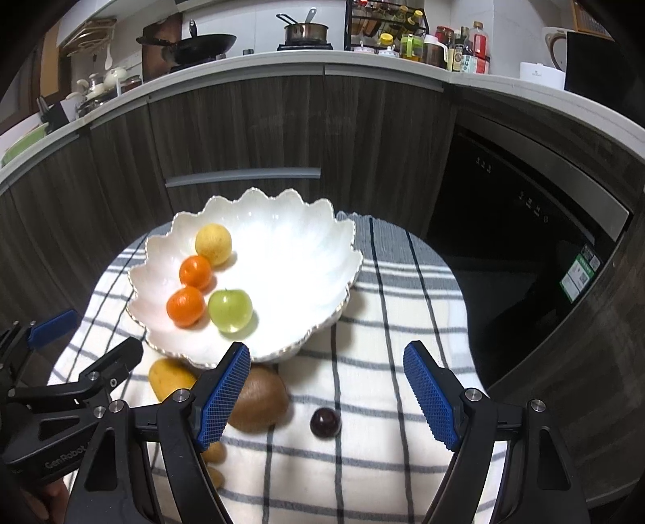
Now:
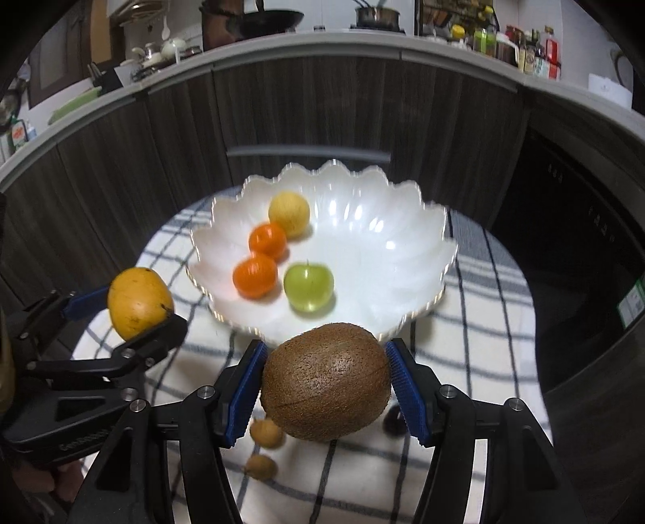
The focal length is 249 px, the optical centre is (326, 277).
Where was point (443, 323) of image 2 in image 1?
[363, 329]
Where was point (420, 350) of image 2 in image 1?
[341, 357]
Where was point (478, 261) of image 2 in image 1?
[400, 264]
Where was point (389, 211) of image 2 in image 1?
[304, 230]
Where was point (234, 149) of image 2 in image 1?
[171, 179]
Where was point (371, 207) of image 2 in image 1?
[288, 228]
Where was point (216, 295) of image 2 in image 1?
[153, 328]
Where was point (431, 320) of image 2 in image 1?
[351, 327]
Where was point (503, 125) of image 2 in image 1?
[430, 126]
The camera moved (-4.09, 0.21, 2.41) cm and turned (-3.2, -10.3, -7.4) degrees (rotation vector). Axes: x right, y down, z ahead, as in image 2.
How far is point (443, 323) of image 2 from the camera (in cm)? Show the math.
Match in image 1: (363, 329)
Lens distortion: too large to triangulate
Estimated depth ~ 24.1 cm
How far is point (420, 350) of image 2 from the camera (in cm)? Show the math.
Match in image 1: (341, 357)
Lens distortion: too large to triangulate
Estimated depth ~ 22.3 cm
